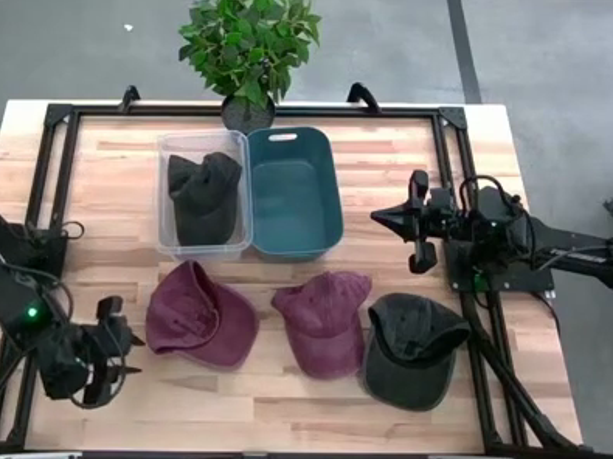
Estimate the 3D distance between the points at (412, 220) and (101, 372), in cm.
58.8
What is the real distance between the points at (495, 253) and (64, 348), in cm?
74.8
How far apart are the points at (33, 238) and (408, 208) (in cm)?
69.2
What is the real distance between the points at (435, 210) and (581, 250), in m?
0.268
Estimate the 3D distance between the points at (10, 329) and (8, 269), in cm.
8.8
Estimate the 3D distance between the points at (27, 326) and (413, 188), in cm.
69.7
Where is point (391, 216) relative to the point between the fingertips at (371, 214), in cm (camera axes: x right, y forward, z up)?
3.2, -1.5, -0.2
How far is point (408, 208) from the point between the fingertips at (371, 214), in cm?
6.6
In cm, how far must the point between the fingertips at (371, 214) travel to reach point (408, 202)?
6.9
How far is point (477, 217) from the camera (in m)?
0.818
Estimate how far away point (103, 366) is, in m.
0.823
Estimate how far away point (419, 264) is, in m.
0.835
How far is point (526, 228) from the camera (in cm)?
85.4
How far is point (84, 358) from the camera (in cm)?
80.3
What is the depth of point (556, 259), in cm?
89.8
